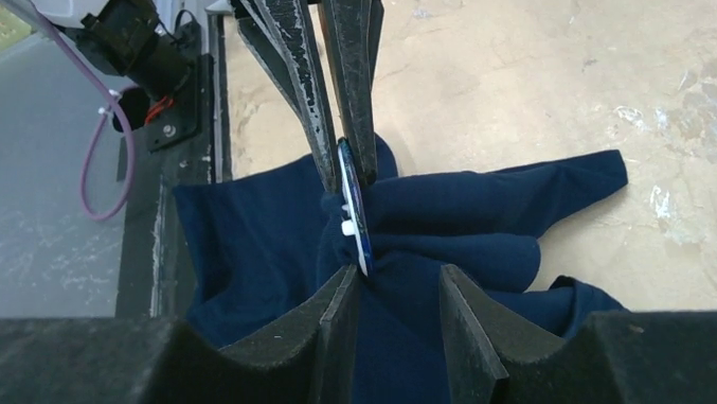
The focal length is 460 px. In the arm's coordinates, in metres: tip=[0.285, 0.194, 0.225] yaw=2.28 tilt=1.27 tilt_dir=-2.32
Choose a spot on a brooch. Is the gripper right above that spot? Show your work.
Brooch: pixel (352, 205)
Spot straight below the gripper: (499, 347)
Offset right in the image ≈ -0.007 m
Offset up in the image ≈ 0.014 m
Image right, in the arm's axes = (cos(yaw), sin(yaw)) = (cos(2.28), sin(2.28)) = (-0.651, 0.759)
Image up, in the arm's axes = (-sin(yaw), cos(yaw)) = (-0.759, -0.651)
Move = offset right × image right + offset up × image up = -0.007 × (-0.651, 0.759) + 0.014 × (-0.759, -0.651) = (-0.006, -0.014) m
Goal = tip + move = (0.285, 0.194) + (-0.006, -0.014) = (0.279, 0.180) m
Distance to move = √((-0.006)² + (-0.014)²) = 0.015 m
Lined up (within 0.02 m)? 0.015 < 0.02, so yes
